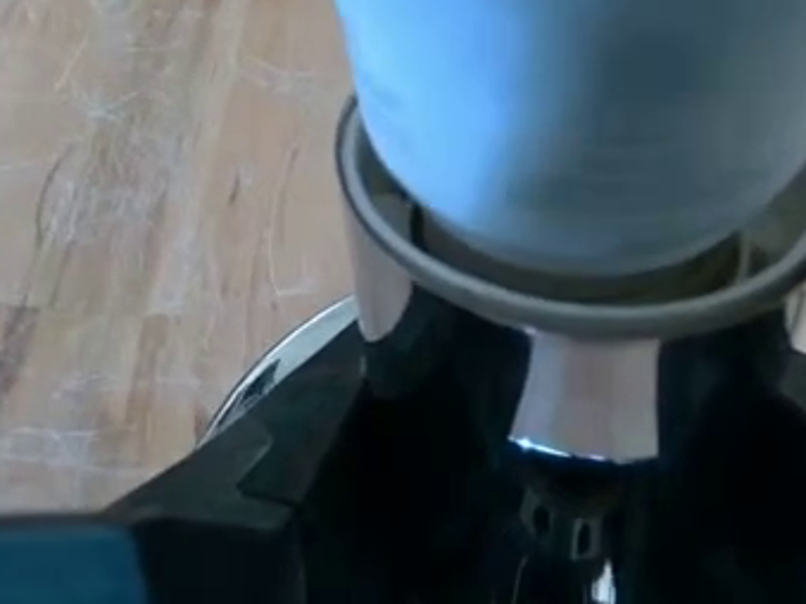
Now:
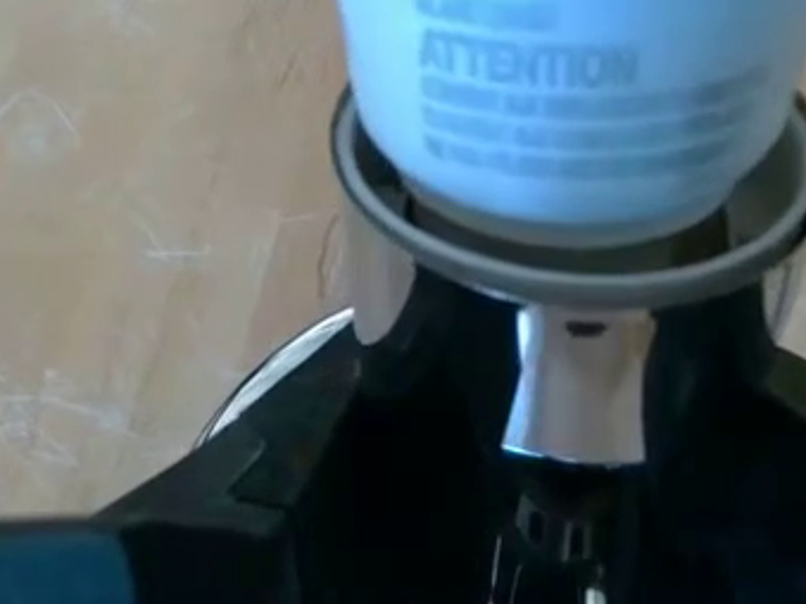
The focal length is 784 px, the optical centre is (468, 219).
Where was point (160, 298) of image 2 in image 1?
out of view
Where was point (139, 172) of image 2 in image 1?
out of view
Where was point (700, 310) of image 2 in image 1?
on the gripper
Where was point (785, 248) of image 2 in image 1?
on the gripper
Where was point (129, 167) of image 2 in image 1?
out of view
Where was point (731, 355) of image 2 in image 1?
on the gripper
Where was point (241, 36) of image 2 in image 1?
out of view
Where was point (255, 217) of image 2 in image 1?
out of view
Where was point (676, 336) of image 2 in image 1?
on the gripper
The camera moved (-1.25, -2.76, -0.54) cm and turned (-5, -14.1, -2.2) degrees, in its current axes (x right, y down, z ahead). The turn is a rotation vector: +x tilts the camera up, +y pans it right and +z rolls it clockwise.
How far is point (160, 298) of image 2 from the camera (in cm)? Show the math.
In image 1: out of view, so can't triangulate
Depth by eye ≈ 17.2 cm
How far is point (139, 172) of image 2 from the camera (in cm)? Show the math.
In image 1: out of view, so can't triangulate
Depth by eye ≈ 18.7 cm
